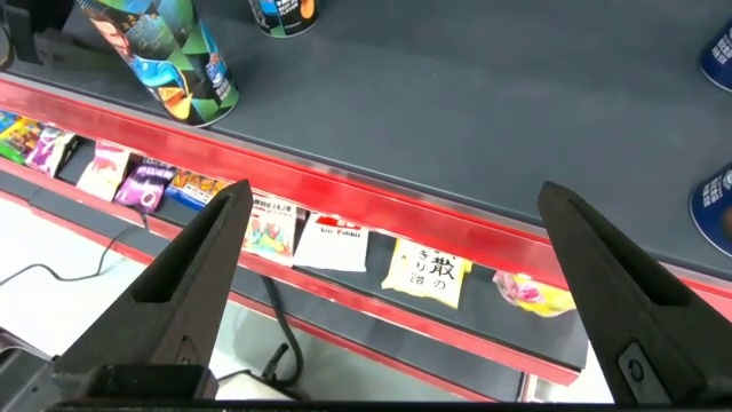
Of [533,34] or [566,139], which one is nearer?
[566,139]

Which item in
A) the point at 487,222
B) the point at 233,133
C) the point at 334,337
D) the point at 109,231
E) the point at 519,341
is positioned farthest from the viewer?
the point at 109,231

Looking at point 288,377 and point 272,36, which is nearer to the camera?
point 272,36

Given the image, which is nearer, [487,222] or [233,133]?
[487,222]

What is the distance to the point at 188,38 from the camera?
26.1cm

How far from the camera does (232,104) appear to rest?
329 millimetres

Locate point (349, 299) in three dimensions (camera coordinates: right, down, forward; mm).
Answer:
(-26, 168, 677)

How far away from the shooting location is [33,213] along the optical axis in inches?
55.56

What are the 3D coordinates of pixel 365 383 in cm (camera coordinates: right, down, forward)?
(0.4, 49.6, 104.5)

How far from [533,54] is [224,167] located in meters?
0.289

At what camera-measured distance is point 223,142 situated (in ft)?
1.041

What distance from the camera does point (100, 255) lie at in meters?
1.361

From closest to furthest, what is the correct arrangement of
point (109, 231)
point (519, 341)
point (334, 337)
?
1. point (519, 341)
2. point (334, 337)
3. point (109, 231)

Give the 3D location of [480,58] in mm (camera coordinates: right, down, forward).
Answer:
(104, -130, 334)

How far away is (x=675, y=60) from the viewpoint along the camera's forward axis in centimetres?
31.1

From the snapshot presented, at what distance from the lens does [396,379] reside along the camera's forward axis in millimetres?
1041

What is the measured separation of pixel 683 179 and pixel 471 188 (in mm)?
142

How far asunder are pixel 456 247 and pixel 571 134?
0.122 m

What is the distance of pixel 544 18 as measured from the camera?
35.4cm

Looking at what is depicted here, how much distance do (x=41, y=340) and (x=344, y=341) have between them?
41.77 inches

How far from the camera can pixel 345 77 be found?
13.31 inches

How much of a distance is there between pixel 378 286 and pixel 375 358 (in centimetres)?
44.4

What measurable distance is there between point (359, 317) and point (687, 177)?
883 millimetres
